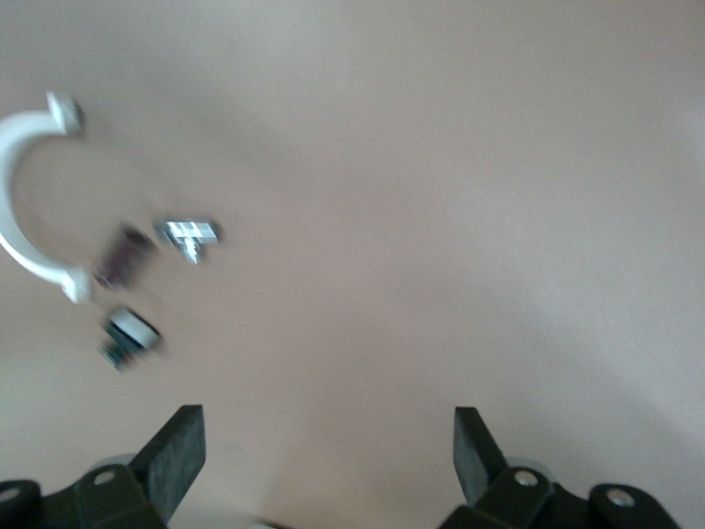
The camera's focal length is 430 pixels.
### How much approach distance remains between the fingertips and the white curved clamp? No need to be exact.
approximately 26 centimetres

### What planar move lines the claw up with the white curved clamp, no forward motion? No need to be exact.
31 centimetres to the left and 17 centimetres up

